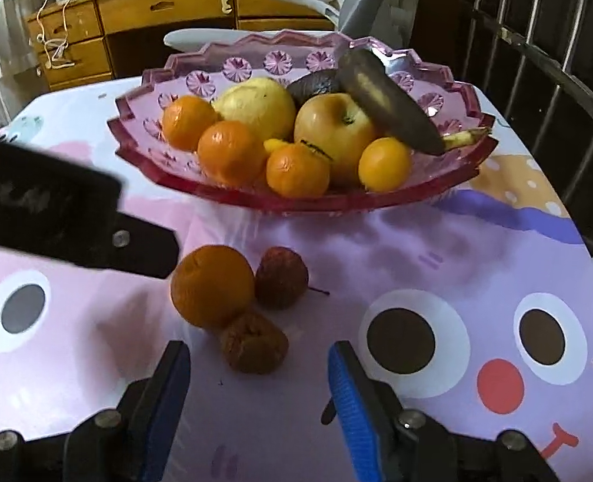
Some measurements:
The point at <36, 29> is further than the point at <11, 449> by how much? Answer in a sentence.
Taking the point at <11, 449> as the reference, the point at <36, 29> is farther away by 873 mm.
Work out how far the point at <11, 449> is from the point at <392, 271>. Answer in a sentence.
In the real scene, the point at <11, 449> and the point at <392, 271> are separated by 210 mm, point to point.
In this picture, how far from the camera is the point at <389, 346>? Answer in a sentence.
The camera is separated from the point at <389, 346> by 185 mm.
